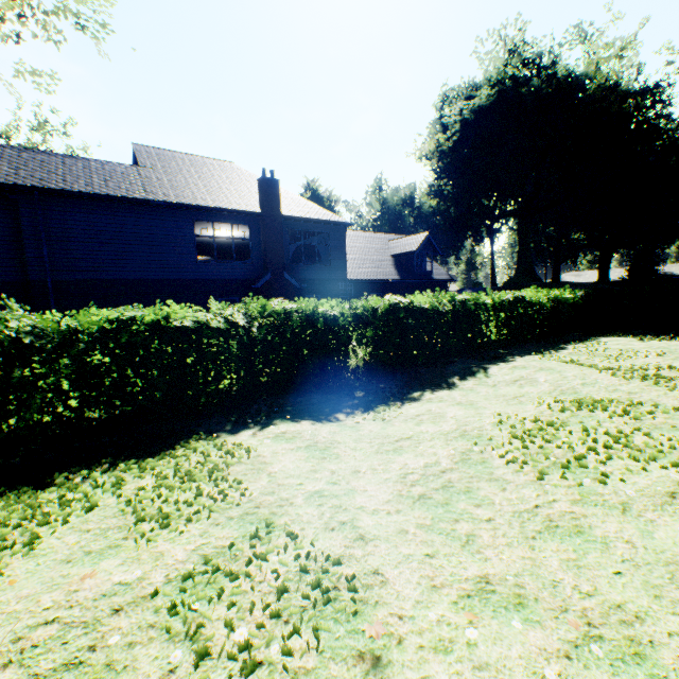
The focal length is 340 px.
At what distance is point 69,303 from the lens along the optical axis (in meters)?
13.9

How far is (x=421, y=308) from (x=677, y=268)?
6723cm

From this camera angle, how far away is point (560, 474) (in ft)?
15.2

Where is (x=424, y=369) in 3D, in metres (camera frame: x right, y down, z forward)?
(2.75, 0.97, 10.91)

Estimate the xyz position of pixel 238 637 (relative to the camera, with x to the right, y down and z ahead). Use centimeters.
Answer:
(-71, 210, 239)

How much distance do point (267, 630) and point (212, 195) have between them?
18.7m

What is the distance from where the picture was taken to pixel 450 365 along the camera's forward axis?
11.2m

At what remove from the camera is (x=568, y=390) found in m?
8.47

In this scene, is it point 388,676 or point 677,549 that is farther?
point 677,549

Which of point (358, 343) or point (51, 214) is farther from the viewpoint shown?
point (51, 214)

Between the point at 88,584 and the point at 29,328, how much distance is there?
4.91 m

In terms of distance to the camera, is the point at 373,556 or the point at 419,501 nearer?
the point at 373,556

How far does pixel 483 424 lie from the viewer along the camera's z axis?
6.47 meters

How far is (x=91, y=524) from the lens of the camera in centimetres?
381

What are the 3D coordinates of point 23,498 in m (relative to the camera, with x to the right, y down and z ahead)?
(-4.03, 2.03, 4.34)

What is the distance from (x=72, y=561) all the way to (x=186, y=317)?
496 centimetres

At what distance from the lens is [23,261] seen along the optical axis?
13375 mm

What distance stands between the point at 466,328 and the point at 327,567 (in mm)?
11582

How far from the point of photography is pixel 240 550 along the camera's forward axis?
3.28 meters

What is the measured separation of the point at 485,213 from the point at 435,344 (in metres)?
42.2

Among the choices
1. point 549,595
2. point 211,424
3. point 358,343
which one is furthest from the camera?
point 358,343

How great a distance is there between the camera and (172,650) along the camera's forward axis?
2.36m

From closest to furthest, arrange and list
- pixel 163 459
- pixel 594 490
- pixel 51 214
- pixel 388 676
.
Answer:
pixel 388 676 → pixel 594 490 → pixel 163 459 → pixel 51 214
